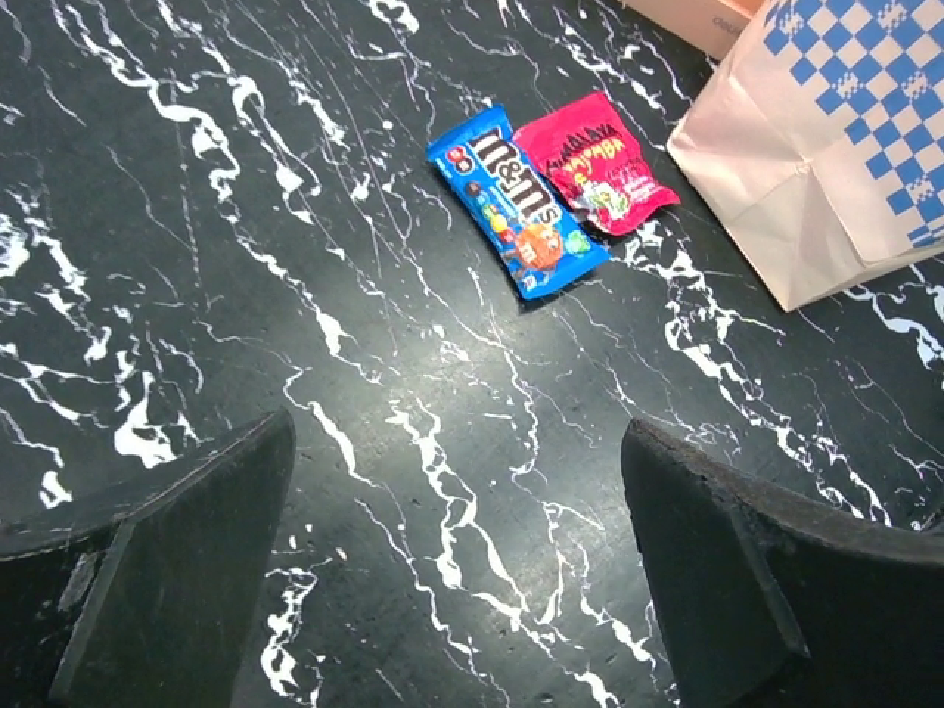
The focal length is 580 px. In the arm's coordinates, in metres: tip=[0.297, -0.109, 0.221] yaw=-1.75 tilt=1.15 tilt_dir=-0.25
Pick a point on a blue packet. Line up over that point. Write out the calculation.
Blue packet: at (542, 244)
Spot straight below the gripper: (401, 480)
Gap right in the picture ≈ 0.085 m
Gap up in the picture ≈ 0.150 m
Picture right, in the arm's axes = (cos(yaw), sin(yaw)) = (cos(-1.75), sin(-1.75)) = (-0.178, -0.984)
Picture up, in the arm's axes = (-sin(yaw), cos(yaw)) = (0.984, -0.178)
Move = gap right × picture right + gap up × picture up = 0.085 × (-0.178, -0.984) + 0.150 × (0.984, -0.178) = (0.132, -0.110) m
Target = tip + move = (0.297, -0.109) + (0.132, -0.110) = (0.429, -0.219) m
Distance to move = √(0.132² + (-0.110)²) = 0.172 m
Lined up to begin with (within 0.02 m)? 0.172 ≥ 0.02, so no
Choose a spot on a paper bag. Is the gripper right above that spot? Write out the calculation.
Paper bag: at (807, 143)
Spot straight below the gripper: (401, 480)
Gap right in the picture ≈ 0.232 m
Gap up in the picture ≈ 0.197 m
Picture right, in the arm's axes = (cos(yaw), sin(yaw)) = (cos(-1.75), sin(-1.75)) = (-0.178, -0.984)
Picture up, in the arm's axes = (-sin(yaw), cos(yaw)) = (0.984, -0.178)
Move = gap right × picture right + gap up × picture up = 0.232 × (-0.178, -0.984) + 0.197 × (0.984, -0.178) = (0.153, -0.263) m
Target = tip + move = (0.297, -0.109) + (0.153, -0.263) = (0.450, -0.372) m
Distance to move = √(0.153² + (-0.263)²) = 0.304 m
Lined up (within 0.02 m)? 0.304 ≥ 0.02, so no
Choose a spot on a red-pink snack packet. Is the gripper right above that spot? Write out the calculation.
Red-pink snack packet: at (581, 146)
Spot straight below the gripper: (401, 480)
Gap right in the picture ≈ 0.119 m
Gap up in the picture ≈ 0.235 m
Picture right, in the arm's axes = (cos(yaw), sin(yaw)) = (cos(-1.75), sin(-1.75)) = (-0.178, -0.984)
Picture up, in the arm's axes = (-sin(yaw), cos(yaw)) = (0.984, -0.178)
Move = gap right × picture right + gap up × picture up = 0.119 × (-0.178, -0.984) + 0.235 × (0.984, -0.178) = (0.210, -0.159) m
Target = tip + move = (0.297, -0.109) + (0.210, -0.159) = (0.507, -0.268) m
Distance to move = √(0.210² + (-0.159)²) = 0.263 m
Lined up (within 0.02 m)? 0.263 ≥ 0.02, so no
